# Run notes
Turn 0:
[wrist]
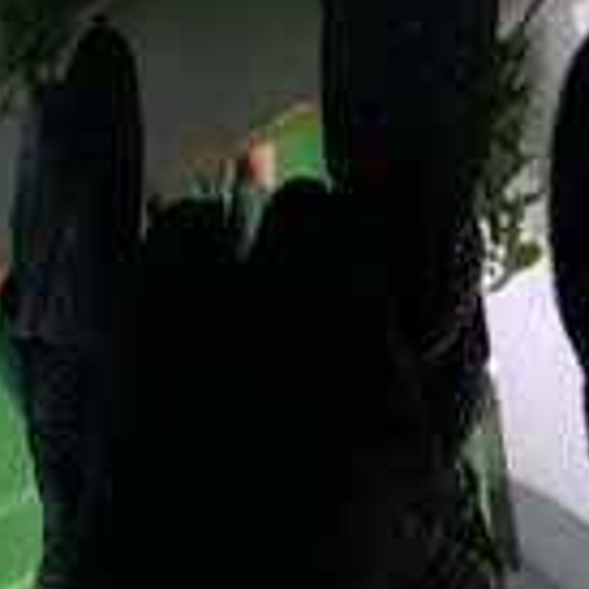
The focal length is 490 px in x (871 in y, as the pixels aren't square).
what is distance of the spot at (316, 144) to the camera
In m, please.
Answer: 1.33
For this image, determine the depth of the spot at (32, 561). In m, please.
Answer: 1.17
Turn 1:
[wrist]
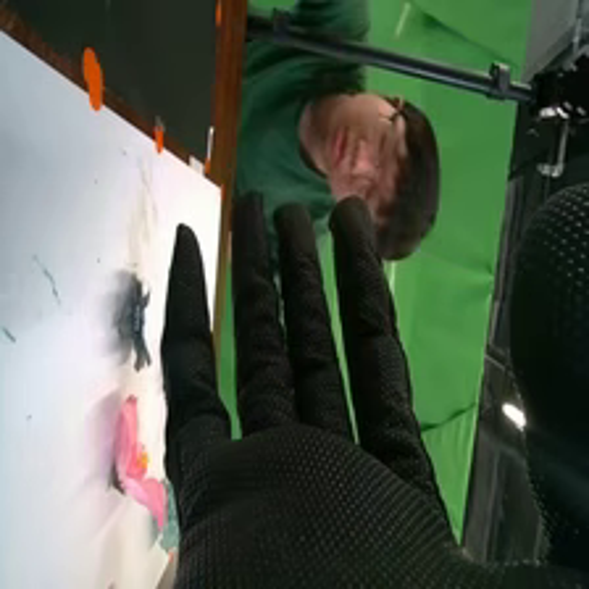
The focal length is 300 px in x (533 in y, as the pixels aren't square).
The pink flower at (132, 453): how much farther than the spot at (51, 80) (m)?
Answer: 0.09
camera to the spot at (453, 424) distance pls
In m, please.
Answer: 1.28
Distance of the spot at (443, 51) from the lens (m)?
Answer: 1.31
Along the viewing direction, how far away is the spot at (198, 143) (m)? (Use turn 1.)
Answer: 0.36
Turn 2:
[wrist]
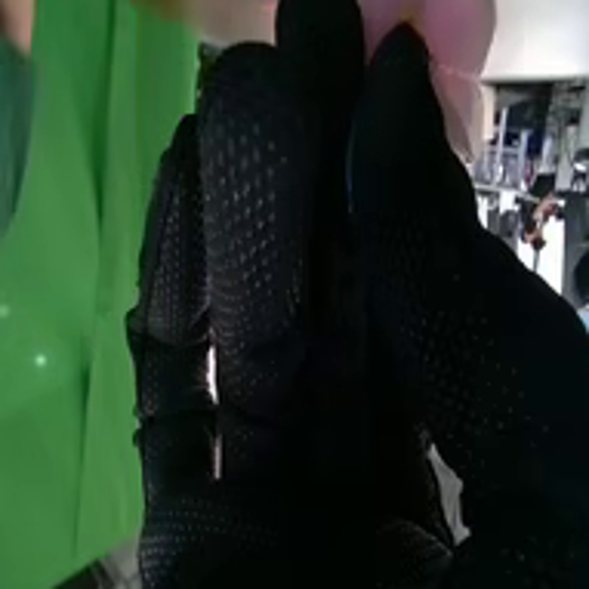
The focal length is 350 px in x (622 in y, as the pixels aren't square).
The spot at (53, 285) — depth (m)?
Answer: 1.05
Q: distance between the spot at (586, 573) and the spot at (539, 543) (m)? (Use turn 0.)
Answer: 0.23
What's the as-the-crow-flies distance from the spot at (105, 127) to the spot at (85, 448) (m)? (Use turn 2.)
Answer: 0.63
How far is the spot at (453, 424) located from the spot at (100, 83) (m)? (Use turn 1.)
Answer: 1.40
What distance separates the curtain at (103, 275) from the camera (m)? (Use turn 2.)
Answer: 1.16
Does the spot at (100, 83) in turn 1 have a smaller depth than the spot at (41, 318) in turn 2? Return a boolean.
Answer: true
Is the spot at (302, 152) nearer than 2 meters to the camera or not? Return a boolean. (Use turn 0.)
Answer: true
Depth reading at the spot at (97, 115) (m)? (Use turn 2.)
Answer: 1.08
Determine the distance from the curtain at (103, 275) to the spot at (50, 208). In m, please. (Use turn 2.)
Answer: 0.20
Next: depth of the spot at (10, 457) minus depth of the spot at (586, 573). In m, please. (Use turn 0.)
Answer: -1.08
